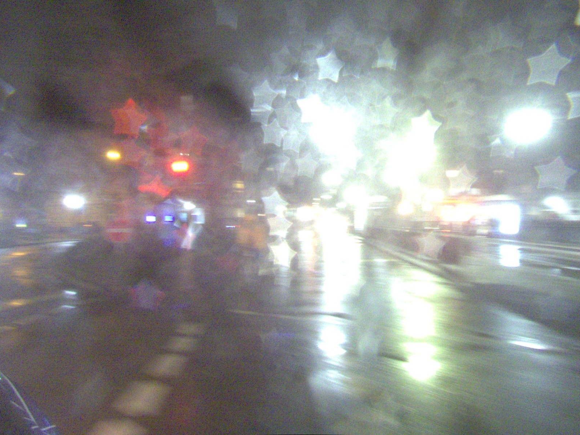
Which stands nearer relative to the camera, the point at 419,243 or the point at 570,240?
the point at 419,243

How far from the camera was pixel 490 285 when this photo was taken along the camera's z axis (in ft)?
24.8

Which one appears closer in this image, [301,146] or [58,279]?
[58,279]

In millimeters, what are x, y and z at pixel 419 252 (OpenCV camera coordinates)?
(4445, 1152, 12149)

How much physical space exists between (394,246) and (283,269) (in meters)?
6.62

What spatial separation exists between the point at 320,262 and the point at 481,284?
6.27 meters

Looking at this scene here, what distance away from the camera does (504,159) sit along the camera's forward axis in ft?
176

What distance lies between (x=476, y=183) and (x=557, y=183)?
1051 centimetres

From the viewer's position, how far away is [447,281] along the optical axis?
8348mm

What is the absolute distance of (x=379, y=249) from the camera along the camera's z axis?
17.0 m

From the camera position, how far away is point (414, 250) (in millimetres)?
12695

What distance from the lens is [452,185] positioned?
57.5 meters

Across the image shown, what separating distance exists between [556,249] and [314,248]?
11804 mm

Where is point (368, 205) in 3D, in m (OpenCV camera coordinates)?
(5.22, -0.76, 23.74)

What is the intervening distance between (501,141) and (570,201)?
40.3ft

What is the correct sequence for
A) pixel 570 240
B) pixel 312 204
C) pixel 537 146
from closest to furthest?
pixel 570 240 < pixel 537 146 < pixel 312 204

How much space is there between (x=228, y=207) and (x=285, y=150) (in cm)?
2133

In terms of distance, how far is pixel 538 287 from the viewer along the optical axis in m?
7.05

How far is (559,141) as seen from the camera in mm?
48807

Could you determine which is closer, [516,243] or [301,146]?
[516,243]

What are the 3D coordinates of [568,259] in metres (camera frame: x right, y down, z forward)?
(9.98, 1.45, 12.52)

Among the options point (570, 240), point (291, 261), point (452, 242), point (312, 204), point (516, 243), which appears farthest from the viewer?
point (312, 204)

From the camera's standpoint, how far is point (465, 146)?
59.8 m
